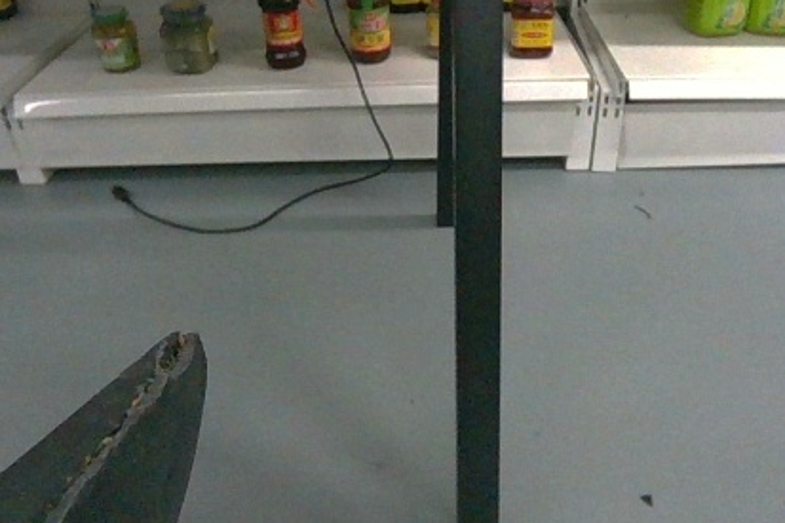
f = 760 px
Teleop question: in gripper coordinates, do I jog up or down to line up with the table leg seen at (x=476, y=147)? down
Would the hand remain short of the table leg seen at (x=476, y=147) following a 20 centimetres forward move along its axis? yes
